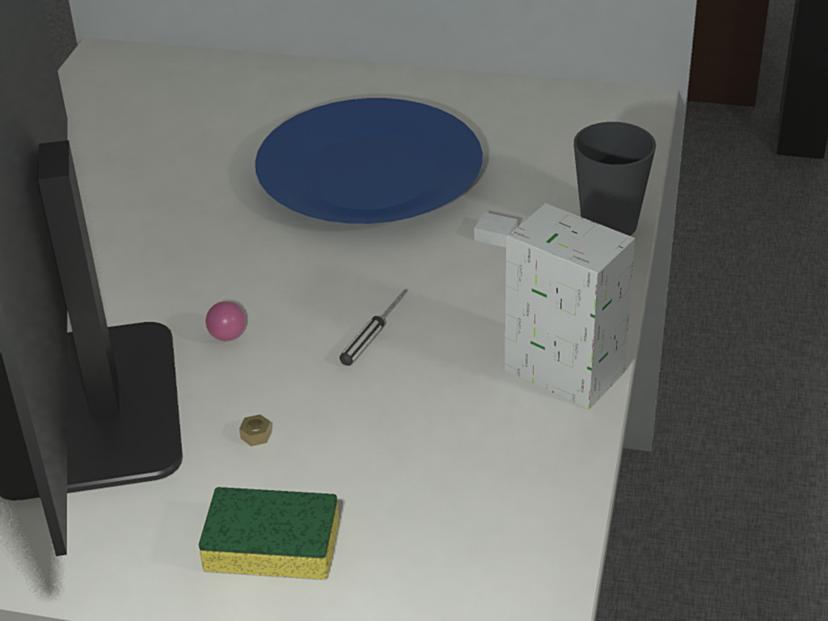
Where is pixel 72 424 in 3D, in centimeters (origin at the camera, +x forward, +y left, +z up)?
(138.4, 31.7, -10.6)

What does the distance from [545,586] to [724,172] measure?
1705 mm

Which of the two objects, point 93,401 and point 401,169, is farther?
point 401,169

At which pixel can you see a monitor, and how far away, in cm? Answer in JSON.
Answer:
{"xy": [37, 297], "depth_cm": 112.4}

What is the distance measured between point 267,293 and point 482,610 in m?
0.470

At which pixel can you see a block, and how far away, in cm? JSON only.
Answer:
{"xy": [494, 229], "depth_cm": 159.2}

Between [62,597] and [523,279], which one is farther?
[523,279]

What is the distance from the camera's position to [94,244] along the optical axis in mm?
1619

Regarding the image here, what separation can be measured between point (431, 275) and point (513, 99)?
1.195 ft

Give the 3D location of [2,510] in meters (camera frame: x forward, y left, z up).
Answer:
(1.315, 0.363, -0.177)

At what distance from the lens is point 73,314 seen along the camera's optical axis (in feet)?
4.292

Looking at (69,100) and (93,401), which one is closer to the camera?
(93,401)

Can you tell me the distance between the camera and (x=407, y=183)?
5.533ft

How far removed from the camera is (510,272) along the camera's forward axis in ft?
4.462

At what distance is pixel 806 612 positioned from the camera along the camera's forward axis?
6.512 ft

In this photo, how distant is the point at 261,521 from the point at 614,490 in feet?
1.034

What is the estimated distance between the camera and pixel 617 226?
1582 mm

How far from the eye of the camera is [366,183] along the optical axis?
66.48 inches

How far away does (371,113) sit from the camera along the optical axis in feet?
5.846
